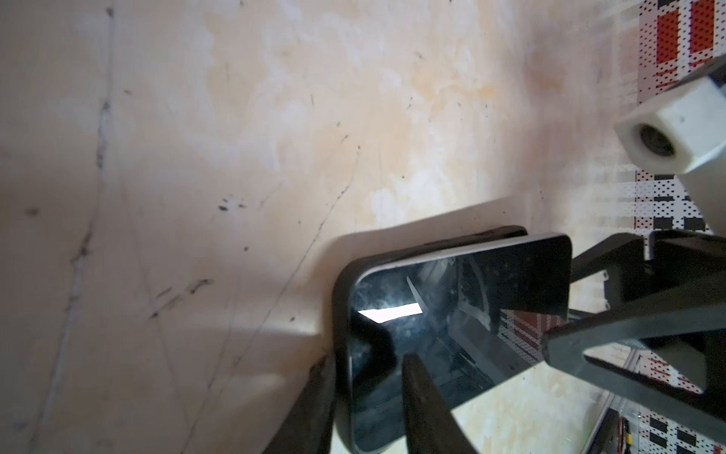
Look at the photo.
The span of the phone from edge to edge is 0.07 m.
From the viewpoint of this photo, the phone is 0.12 m away.
